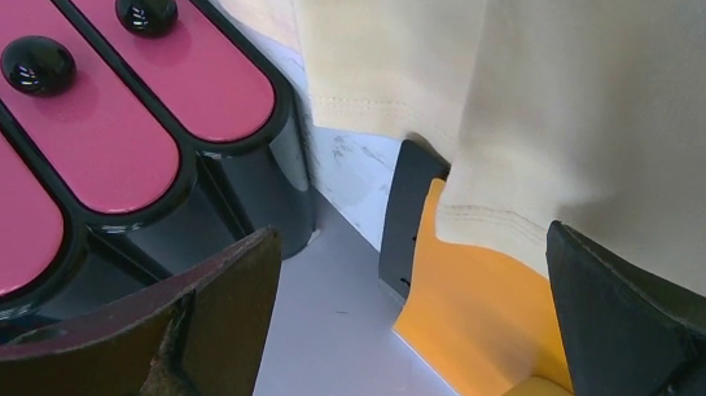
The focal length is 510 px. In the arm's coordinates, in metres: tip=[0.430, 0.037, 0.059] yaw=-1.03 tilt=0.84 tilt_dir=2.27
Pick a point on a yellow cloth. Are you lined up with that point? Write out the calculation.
Yellow cloth: pixel (596, 30)
Going straight down, the gripper lands at: (470, 186)
Offset right in the picture: about 0.014 m
Offset up in the picture: about 0.062 m
Picture right, in the arm's axes = (cos(yaw), sin(yaw)) = (cos(-1.03), sin(-1.03)) = (0.515, -0.857)
Picture up, in the arm's axes = (-sin(yaw), cos(yaw)) = (0.857, 0.515)
Move = offset right * picture right + offset up * picture up = 0.014 * (0.515, -0.857) + 0.062 * (0.857, 0.515) = (0.060, 0.020) m
Target = tip + move = (0.430, 0.037) + (0.060, 0.020) = (0.490, 0.057) m
Distance to move = sqrt(0.060^2 + 0.020^2) = 0.063 m
Lined up (within 0.02 m)? 0.063 >= 0.02, so no
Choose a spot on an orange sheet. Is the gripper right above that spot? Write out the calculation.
Orange sheet: pixel (478, 317)
Going straight down, the gripper lands at: (470, 186)
Offset right in the picture: about 0.012 m
Offset up in the picture: about -0.130 m
Picture right, in the arm's axes = (cos(yaw), sin(yaw)) = (cos(-1.03), sin(-1.03)) = (0.515, -0.857)
Picture up, in the arm's axes = (-sin(yaw), cos(yaw)) = (0.857, 0.515)
Move = offset right * picture right + offset up * picture up = 0.012 * (0.515, -0.857) + (-0.130) * (0.857, 0.515) = (-0.105, -0.077) m
Target = tip + move = (0.430, 0.037) + (-0.105, -0.077) = (0.325, -0.040) m
Distance to move = sqrt((-0.105)^2 + (-0.077)^2) = 0.130 m
Lined up (within 0.02 m)? 0.130 >= 0.02, so no
